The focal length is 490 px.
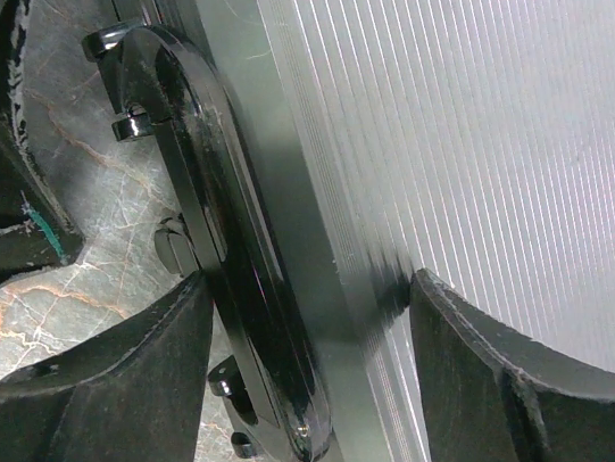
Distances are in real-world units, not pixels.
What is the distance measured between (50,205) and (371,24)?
0.109m

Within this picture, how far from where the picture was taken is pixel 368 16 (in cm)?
13.8

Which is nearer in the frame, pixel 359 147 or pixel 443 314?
pixel 443 314

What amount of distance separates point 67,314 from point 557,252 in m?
0.193

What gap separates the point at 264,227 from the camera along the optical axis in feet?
0.415

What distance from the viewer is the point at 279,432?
0.465 feet

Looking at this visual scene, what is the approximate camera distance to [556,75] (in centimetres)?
18.8

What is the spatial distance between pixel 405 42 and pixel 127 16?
93mm

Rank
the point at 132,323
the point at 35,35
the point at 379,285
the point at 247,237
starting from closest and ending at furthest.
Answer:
the point at 132,323
the point at 247,237
the point at 379,285
the point at 35,35

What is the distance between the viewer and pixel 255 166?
128 millimetres

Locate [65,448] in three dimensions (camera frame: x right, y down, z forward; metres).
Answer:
(-0.028, 0.025, 0.057)

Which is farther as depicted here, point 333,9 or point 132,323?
point 333,9

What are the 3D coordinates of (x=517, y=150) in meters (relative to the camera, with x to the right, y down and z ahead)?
(0.077, -0.029, 0.176)

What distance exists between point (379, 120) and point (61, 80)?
0.124m

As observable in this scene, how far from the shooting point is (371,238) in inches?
5.57

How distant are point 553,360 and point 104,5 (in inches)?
7.47

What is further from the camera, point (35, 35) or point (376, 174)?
point (35, 35)

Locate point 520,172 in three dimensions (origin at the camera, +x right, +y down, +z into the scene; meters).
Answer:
(0.078, -0.021, 0.177)

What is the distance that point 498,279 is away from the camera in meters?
0.174

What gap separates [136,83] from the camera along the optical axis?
5.04 inches

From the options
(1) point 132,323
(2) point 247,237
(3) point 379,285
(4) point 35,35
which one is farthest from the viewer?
(4) point 35,35

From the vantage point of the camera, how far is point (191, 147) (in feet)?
0.383

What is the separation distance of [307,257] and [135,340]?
0.055 metres
